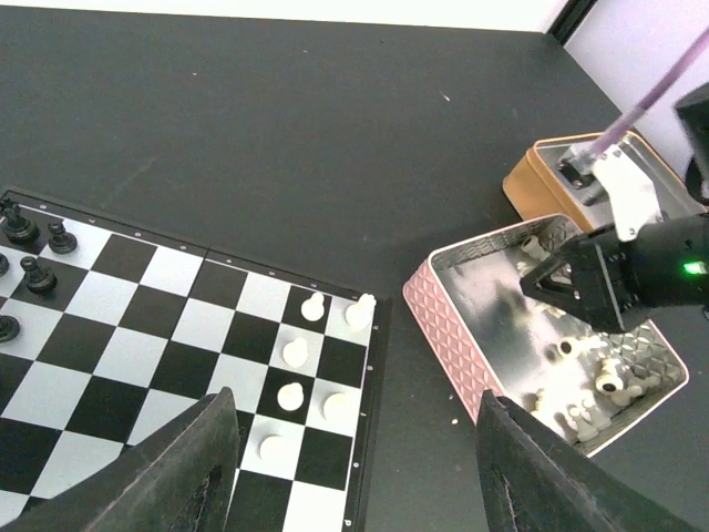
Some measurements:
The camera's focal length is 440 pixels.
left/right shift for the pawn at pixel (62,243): 19.2 centimetres left
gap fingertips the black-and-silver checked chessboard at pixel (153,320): 22.1 centimetres
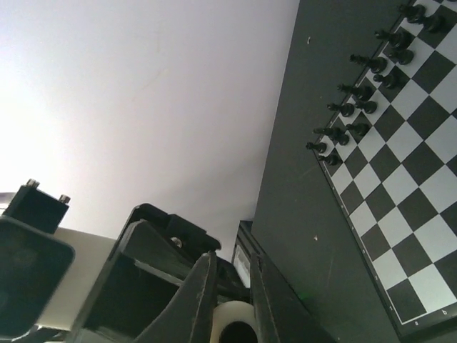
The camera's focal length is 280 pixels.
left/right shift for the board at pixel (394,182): 17.4 centimetres right
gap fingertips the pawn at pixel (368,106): 31.5 centimetres
